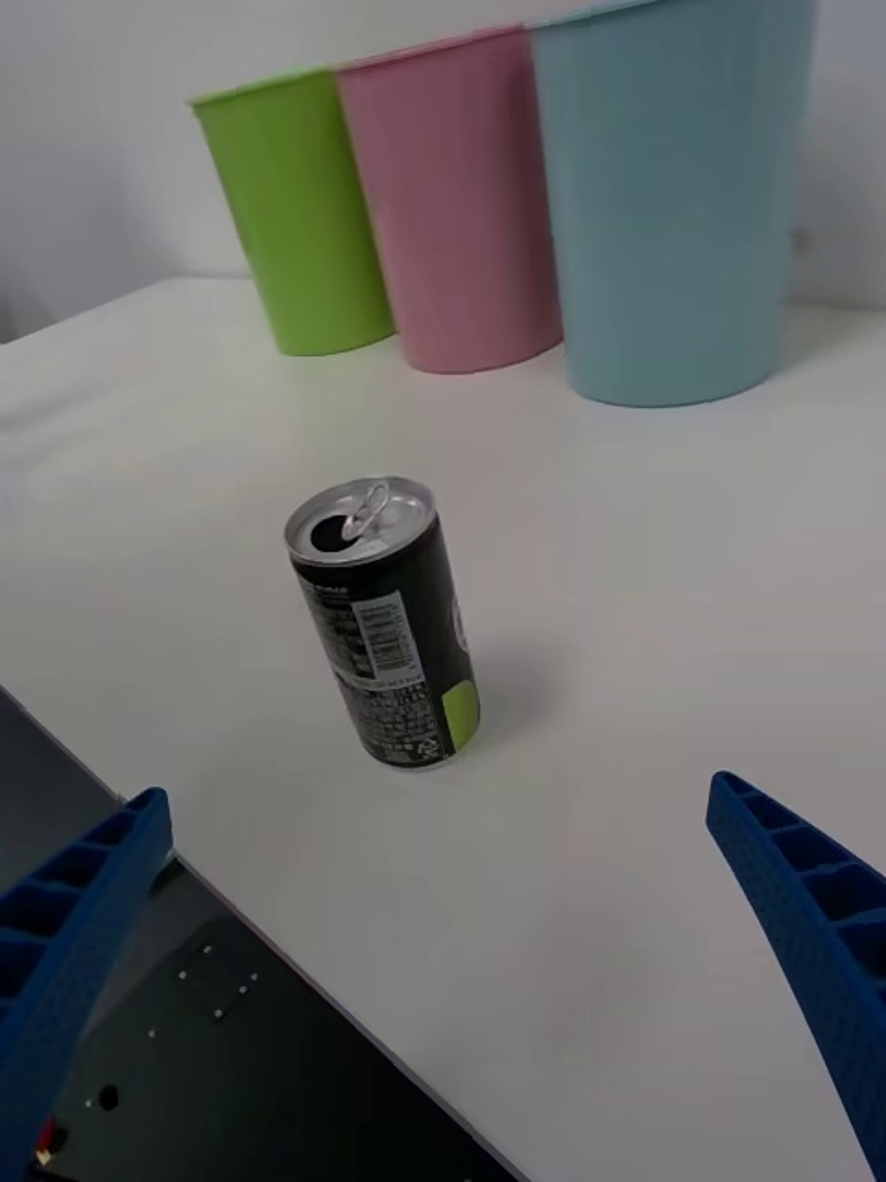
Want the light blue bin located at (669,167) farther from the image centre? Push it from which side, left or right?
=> left
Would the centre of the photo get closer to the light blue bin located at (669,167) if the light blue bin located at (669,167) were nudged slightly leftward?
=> yes
